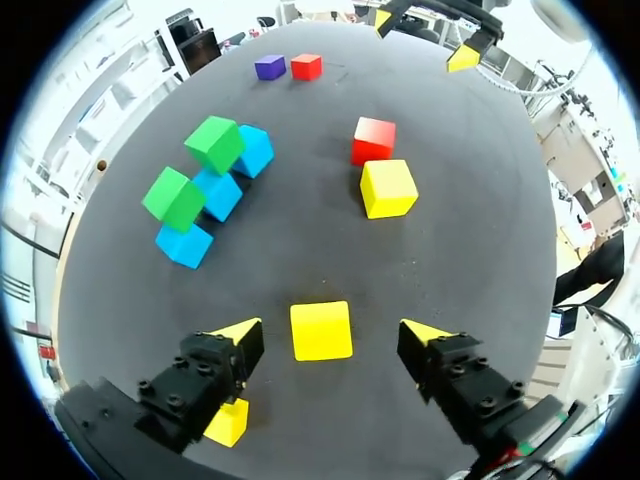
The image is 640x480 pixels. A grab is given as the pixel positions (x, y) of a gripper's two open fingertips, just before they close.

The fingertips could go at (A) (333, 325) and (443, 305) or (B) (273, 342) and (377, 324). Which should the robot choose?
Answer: B

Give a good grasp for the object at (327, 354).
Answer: [[281, 328], [364, 325]]

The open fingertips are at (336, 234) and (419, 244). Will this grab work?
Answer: No

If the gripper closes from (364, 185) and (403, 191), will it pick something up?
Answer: No

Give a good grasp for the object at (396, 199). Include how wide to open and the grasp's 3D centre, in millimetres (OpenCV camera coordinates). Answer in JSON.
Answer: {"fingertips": [[350, 223], [420, 183]], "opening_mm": 68, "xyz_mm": [44, -32, 149]}

